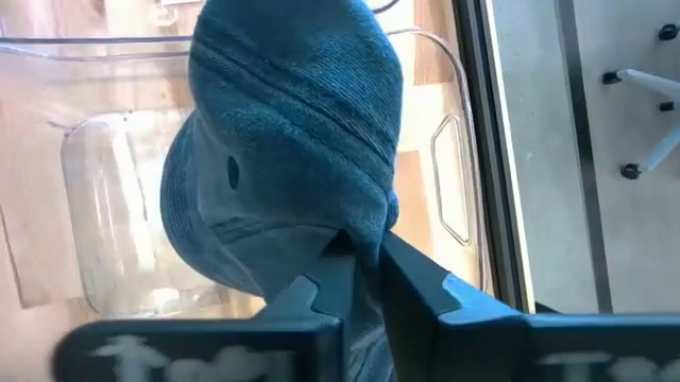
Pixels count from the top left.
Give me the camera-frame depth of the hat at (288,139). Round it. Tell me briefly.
About 10 centimetres.
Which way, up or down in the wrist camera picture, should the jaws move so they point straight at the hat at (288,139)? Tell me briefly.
The answer is up.
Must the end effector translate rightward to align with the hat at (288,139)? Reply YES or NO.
NO
